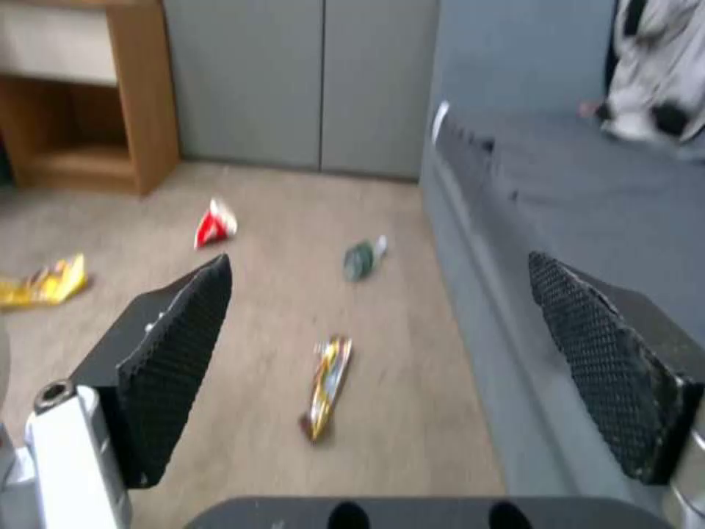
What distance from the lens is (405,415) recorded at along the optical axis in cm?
64.8

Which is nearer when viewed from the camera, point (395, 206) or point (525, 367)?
point (525, 367)

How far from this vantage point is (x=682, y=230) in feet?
1.729

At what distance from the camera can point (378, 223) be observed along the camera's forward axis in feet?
3.799

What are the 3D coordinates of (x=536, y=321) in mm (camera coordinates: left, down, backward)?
(-227, 54, -442)

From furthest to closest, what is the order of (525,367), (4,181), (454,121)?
(4,181) → (454,121) → (525,367)

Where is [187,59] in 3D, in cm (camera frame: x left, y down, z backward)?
(60.4, -55.5, -127.8)

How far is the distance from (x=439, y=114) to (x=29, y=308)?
104.0 cm

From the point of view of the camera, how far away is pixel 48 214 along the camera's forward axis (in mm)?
1018

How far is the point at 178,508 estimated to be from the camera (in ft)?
1.646

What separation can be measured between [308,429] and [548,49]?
42.90 inches

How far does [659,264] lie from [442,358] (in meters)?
0.398

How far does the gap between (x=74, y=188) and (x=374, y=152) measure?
1021 millimetres

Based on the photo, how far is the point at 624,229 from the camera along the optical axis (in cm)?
50.9

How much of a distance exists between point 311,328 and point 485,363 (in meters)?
0.364

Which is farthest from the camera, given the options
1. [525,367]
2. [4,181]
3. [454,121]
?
[4,181]

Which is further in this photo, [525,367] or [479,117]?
[479,117]

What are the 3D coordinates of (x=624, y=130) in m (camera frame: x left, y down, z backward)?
(-0.693, -0.257, -0.903)

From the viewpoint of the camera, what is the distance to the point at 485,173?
2.193ft

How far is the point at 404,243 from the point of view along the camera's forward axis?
1.087m

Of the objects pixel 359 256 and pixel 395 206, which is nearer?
pixel 359 256

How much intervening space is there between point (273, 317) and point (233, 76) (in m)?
0.825

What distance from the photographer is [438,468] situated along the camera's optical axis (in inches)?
22.82
